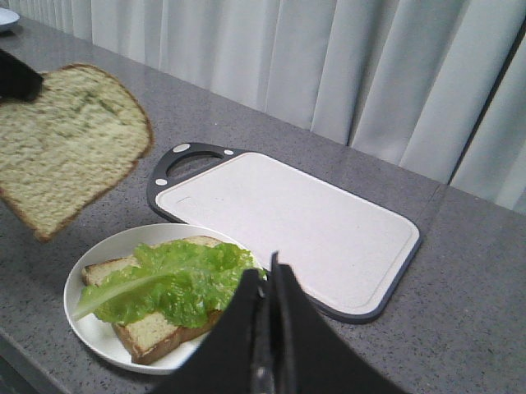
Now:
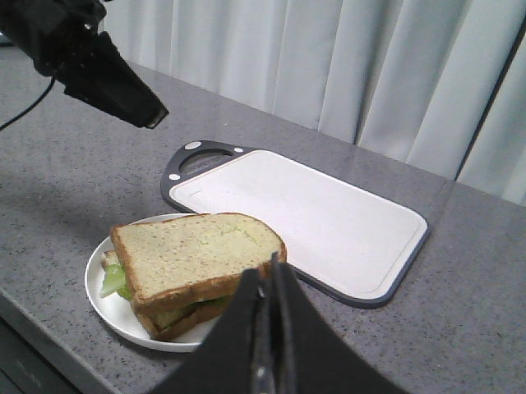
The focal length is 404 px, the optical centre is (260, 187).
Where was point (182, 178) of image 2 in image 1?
[169, 183]
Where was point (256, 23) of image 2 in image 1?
[248, 19]
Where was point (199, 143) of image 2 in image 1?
[188, 145]
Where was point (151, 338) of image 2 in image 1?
[132, 361]
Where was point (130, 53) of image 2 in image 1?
[118, 47]
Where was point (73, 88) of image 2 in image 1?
moved
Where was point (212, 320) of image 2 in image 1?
[196, 340]
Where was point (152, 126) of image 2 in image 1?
moved
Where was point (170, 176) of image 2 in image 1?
[157, 181]
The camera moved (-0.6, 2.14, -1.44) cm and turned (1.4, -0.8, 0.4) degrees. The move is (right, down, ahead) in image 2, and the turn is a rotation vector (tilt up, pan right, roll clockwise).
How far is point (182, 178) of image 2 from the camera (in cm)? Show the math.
Match in image 1: (169, 183)
Lens distortion: small
Without the rotation = (169, 183) rotated by (-1.4, 0.8, -0.4) degrees = (175, 193)
Shift in y = 193 - 178 = 15 px
Pixels from centre = 193 - 187 = 6 px
Depth = (focal length · move down - pixels from centre · move ahead) / shift = (404 · 2.14 - 6 · (-1.44)) / 15 = (864.56 - (-8.64)) / 15 = 873.2 / 15 = 58.2 cm
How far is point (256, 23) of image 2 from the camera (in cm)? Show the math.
Match in image 1: (248, 19)
Lens distortion: small
Without the rotation = (248, 19) rotated by (-1.4, 0.8, -0.4) degrees = (253, 31)
Shift in y = 31 - 23 = 8 px, too small to triangulate
Depth by eye ≈ 84.9 cm
